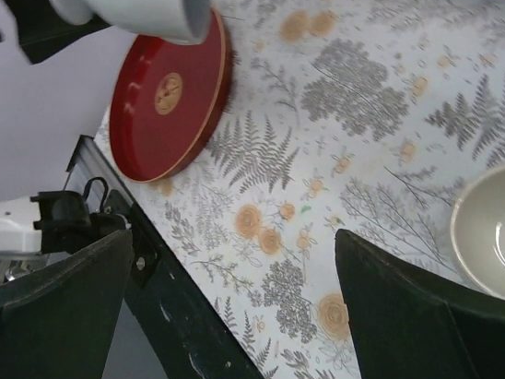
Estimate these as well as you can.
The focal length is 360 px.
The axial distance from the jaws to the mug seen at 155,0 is 15.4 centimeters.
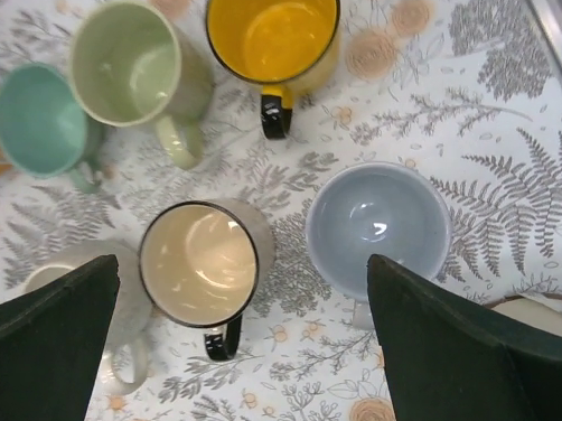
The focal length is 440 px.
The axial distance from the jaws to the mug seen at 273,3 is 26.3 centimeters.
